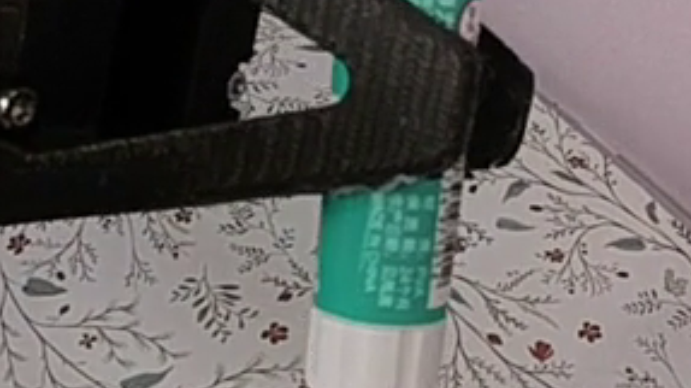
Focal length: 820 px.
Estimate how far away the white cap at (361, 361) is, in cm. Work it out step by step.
Actual size ≈ 1.8 cm
Opposite edges: (309, 356), (441, 369)
Size in pixels = √((441 - 309)² + (369 - 356)²) = 133 px
Depth = focal length · actual size / size in pixels = 820 · 1.8 / 133 = 11.1 cm
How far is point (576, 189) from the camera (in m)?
0.64
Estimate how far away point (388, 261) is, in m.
0.10
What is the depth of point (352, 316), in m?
0.10
